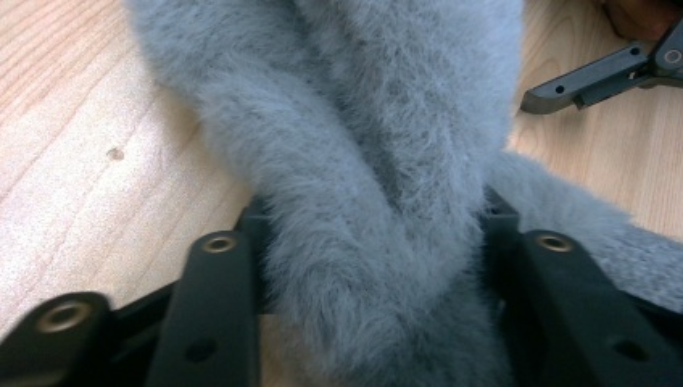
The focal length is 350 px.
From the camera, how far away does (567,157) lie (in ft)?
0.540

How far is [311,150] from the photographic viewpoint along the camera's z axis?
8.3 cm

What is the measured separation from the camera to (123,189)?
0.099 metres

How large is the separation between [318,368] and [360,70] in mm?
68

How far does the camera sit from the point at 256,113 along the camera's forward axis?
85 mm

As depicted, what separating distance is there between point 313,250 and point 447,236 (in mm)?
30

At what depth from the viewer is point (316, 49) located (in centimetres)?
9.1

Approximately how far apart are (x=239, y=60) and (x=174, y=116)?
0.033 m

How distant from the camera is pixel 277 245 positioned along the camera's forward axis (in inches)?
3.09

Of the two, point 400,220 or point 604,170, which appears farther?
point 604,170

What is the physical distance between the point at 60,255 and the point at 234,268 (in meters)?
0.057

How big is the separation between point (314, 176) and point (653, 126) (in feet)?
0.698

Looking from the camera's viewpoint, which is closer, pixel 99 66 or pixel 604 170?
pixel 99 66

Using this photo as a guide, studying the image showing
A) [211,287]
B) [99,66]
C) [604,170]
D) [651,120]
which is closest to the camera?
[211,287]

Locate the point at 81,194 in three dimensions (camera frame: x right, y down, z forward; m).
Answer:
(-0.071, 0.000, 0.095)

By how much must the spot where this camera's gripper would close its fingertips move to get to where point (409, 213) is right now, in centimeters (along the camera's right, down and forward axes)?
(0.6, 0.3, -3.2)

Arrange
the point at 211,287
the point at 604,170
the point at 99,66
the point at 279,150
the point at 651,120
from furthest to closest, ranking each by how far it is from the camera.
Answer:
the point at 651,120 > the point at 604,170 > the point at 99,66 > the point at 279,150 > the point at 211,287

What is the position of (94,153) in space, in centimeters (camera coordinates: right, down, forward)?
(-7.1, -1.1, 9.9)

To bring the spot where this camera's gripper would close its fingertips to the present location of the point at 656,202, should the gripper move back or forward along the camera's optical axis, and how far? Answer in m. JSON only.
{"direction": "forward", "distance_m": 0.061}

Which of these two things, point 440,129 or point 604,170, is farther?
point 604,170

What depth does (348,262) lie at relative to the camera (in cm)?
7.6

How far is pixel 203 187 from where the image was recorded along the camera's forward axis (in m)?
0.106

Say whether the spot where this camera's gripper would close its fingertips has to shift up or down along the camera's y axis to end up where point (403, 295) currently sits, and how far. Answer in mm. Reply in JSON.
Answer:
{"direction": "down", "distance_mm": 20}

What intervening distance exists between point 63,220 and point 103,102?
3.7cm

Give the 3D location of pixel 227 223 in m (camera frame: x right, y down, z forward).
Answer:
(-0.034, 0.009, 0.106)

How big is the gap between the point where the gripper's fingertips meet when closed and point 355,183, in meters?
0.032

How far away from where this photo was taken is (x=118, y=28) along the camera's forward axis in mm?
113
